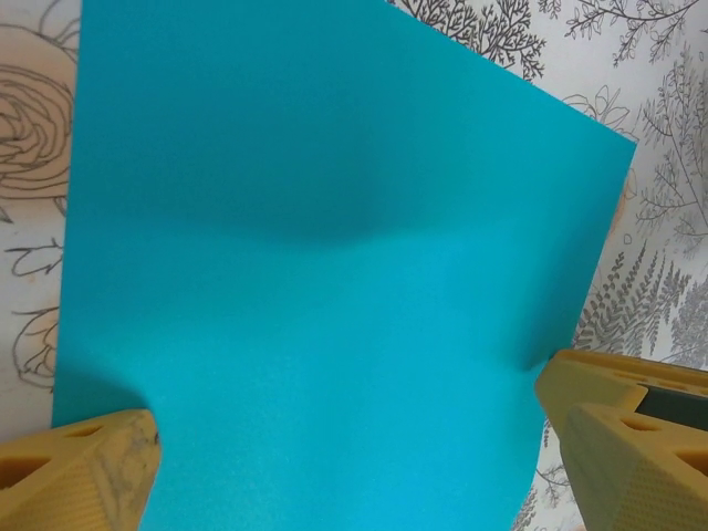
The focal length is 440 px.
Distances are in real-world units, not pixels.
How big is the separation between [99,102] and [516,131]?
0.112 metres

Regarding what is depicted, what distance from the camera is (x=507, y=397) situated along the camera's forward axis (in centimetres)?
17.5

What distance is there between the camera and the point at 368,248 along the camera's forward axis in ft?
0.373

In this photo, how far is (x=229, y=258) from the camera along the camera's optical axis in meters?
0.093

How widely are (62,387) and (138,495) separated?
0.088ft

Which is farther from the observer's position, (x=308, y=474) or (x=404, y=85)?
(x=308, y=474)

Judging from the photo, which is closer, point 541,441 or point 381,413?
point 381,413

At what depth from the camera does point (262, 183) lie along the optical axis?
93 millimetres

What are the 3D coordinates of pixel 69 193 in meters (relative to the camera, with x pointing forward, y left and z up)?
(0.074, 0.048, 0.012)

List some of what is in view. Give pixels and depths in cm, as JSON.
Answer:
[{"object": "sheet", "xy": [333, 221], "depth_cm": 10.5}]

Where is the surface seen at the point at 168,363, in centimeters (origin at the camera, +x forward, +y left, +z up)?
(9.3, 3.9, -2.1)

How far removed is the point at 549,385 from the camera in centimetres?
16.2

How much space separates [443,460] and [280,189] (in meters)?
0.123

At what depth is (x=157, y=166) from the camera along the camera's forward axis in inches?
3.17

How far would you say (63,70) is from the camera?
0.069m

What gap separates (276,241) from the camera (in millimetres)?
98

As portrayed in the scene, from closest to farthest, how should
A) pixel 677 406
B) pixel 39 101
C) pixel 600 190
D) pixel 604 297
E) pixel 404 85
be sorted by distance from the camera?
pixel 39 101 → pixel 404 85 → pixel 677 406 → pixel 600 190 → pixel 604 297
